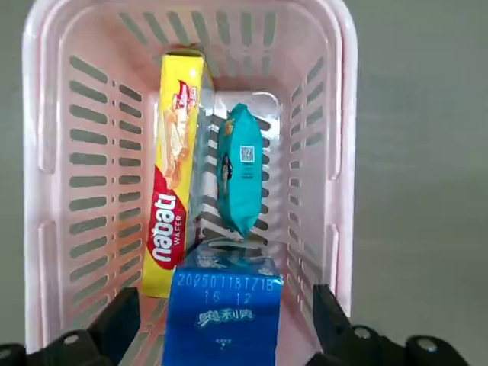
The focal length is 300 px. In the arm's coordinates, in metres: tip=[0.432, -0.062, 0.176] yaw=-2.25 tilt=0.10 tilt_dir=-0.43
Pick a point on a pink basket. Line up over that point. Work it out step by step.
Pink basket: pixel (282, 56)
Going straight down, the gripper lands at: (229, 287)
Offset right in the image ≈ 0.039 m
Offset up in the image ≈ 0.160 m
Image right, in the arm's axes = (cos(yaw), sin(yaw)) = (cos(-2.25), sin(-2.25)) = (-0.628, -0.778)
Image up, in the arm's axes = (-sin(yaw), cos(yaw)) = (0.778, -0.628)
Move = offset right · image right + offset up · image up = 0.039 · (-0.628, -0.778) + 0.160 · (0.778, -0.628) = (0.100, -0.131) m
New position = tip + move = (0.432, -0.062) + (0.100, -0.131) = (0.532, -0.193) m
Length of the move = √(0.100² + (-0.131)²) = 0.165 m
Lined up to begin with (within 0.02 m)? 0.165 ≥ 0.02, so no
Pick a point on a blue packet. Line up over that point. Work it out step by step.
Blue packet: pixel (223, 320)
Going straight down, the gripper lands at: (229, 287)
Offset right in the image ≈ -0.002 m
Offset up in the image ≈ -0.016 m
Image right, in the arm's axes = (cos(yaw), sin(yaw)) = (cos(-2.25), sin(-2.25)) = (-0.628, -0.778)
Image up, in the arm's axes = (-sin(yaw), cos(yaw)) = (0.778, -0.628)
Move = offset right · image right + offset up · image up = -0.002 · (-0.628, -0.778) + (-0.016) · (0.778, -0.628) = (-0.011, 0.012) m
New position = tip + move = (0.432, -0.062) + (-0.011, 0.012) = (0.421, -0.050) m
Length of the move = √((-0.011)² + 0.012²) = 0.016 m
Lined up to begin with (within 0.02 m)? 0.016 < 0.02, so yes
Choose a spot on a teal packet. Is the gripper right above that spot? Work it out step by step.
Teal packet: pixel (239, 141)
Going straight down, the gripper lands at: (229, 287)
Offset right in the image ≈ 0.001 m
Offset up in the image ≈ 0.092 m
Image right, in the arm's axes = (cos(yaw), sin(yaw)) = (cos(-2.25), sin(-2.25)) = (-0.628, -0.778)
Image up, in the arm's axes = (-sin(yaw), cos(yaw)) = (0.778, -0.628)
Move = offset right · image right + offset up · image up = 0.001 · (-0.628, -0.778) + 0.092 · (0.778, -0.628) = (0.071, -0.059) m
New position = tip + move = (0.432, -0.062) + (0.071, -0.059) = (0.503, -0.121) m
Length of the move = √(0.071² + (-0.059)²) = 0.092 m
Lined up (within 0.02 m)? 0.092 ≥ 0.02, so no
